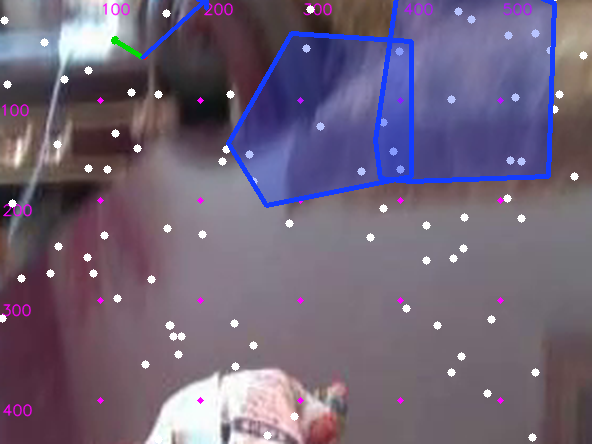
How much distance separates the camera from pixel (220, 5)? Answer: 1215 mm
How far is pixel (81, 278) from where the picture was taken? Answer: 527 mm
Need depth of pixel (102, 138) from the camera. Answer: 1434 mm
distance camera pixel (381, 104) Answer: 1165 mm
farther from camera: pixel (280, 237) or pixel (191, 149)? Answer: pixel (191, 149)
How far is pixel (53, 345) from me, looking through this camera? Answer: 443 mm
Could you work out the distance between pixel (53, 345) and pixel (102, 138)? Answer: 1042 mm
